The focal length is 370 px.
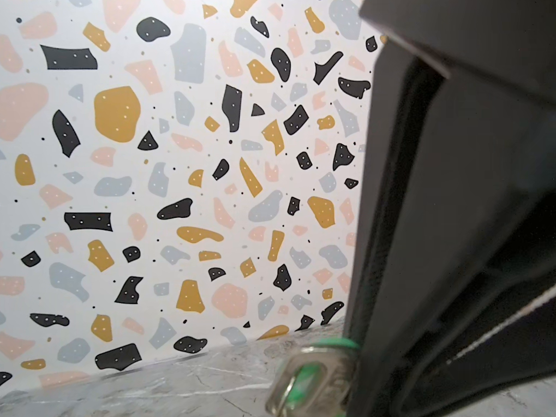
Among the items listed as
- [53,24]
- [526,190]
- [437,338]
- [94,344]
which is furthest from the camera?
[94,344]

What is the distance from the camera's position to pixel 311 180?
2.040 feet

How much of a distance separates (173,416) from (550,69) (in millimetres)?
492

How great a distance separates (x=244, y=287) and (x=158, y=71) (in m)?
0.317

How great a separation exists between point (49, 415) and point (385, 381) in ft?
1.728

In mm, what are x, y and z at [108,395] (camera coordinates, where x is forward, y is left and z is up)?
(481, 215, -227)

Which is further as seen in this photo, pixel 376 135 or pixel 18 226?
pixel 18 226

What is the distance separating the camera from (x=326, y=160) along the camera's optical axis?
0.626 metres

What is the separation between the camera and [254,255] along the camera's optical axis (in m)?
0.609

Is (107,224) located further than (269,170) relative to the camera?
No

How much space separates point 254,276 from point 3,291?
325 mm

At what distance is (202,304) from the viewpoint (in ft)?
1.944

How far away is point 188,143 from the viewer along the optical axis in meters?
0.559

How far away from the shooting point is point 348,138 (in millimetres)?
632

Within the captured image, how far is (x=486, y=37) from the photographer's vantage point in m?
0.042

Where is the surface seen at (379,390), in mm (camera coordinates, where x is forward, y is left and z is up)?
(70, -21, -35)

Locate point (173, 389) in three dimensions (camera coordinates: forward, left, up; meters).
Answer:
(0.483, 0.135, -0.225)

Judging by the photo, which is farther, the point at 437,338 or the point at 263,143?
the point at 263,143

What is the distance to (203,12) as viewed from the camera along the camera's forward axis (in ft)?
1.794

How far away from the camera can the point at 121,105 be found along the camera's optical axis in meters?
0.529

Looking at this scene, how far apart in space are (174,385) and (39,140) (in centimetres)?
33.3

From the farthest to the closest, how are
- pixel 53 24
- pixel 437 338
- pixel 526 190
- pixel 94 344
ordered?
pixel 94 344 → pixel 53 24 → pixel 437 338 → pixel 526 190

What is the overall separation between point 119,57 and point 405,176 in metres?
0.537
